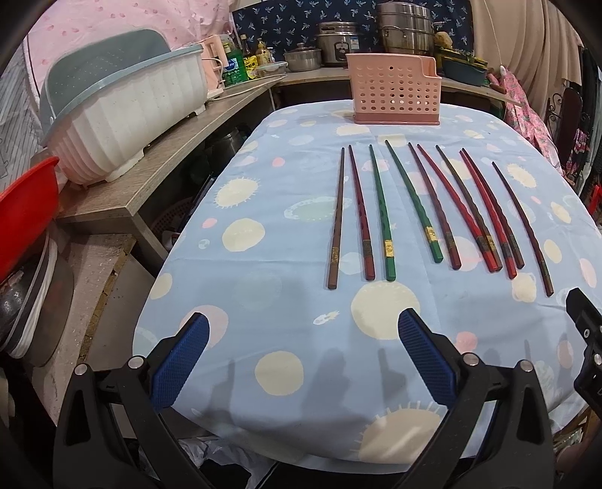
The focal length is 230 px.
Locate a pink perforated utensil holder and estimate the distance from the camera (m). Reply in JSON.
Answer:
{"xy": [393, 88], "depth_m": 0.336}

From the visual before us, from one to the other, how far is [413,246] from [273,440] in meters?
0.196

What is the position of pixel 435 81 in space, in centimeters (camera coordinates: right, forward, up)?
(25.6, 30.5, 31.1)

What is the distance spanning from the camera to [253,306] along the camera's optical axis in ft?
0.607

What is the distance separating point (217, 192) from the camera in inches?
12.38

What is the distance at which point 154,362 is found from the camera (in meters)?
0.064

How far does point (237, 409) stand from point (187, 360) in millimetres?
80

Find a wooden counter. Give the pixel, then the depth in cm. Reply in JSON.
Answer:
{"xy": [162, 165], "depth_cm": 27.8}

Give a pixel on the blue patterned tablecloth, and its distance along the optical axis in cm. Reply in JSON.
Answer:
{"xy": [263, 309], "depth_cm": 18.2}

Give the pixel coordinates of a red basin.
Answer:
(26, 210)

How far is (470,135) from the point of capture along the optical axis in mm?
328

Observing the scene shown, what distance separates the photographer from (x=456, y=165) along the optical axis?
0.880 ft

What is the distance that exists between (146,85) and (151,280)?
36.4 cm

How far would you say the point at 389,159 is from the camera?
29.8cm

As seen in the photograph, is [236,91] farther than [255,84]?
No

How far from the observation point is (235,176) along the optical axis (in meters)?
0.332

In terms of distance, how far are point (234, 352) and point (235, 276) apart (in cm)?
7.4

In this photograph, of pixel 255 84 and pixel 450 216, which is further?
pixel 255 84

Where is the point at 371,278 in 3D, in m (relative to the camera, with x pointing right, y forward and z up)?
(0.057, 0.183, -0.028)

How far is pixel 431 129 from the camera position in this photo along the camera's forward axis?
1.146 feet

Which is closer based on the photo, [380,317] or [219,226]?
[380,317]
